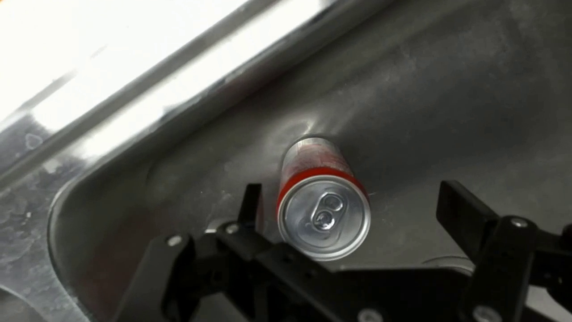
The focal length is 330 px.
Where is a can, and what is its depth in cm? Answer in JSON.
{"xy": [322, 206], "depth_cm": 19.8}
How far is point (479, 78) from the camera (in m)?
0.27
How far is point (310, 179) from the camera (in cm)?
19.2
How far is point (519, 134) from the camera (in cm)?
28.1
